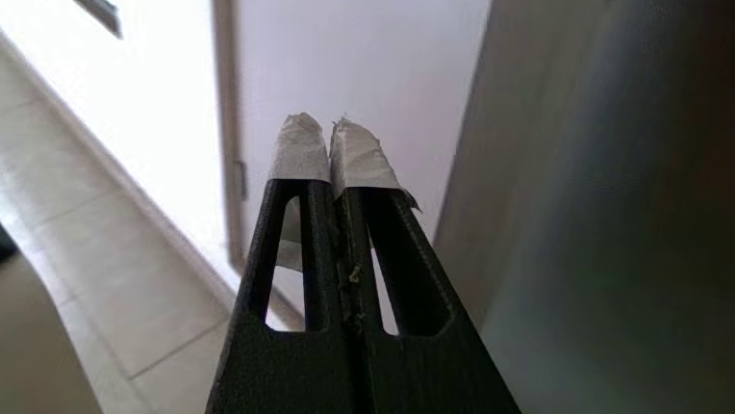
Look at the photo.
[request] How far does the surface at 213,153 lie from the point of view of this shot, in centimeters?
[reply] About 124.8 centimeters.
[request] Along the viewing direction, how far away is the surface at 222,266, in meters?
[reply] Around 1.481 meters.
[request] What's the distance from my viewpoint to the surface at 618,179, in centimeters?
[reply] 39.7 centimeters from the camera.
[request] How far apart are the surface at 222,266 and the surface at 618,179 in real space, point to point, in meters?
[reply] Estimated: 1.202 meters.
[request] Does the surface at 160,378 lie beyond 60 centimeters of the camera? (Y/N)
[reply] Y
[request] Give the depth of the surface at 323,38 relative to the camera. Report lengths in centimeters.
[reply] Looks like 87.1 centimeters.
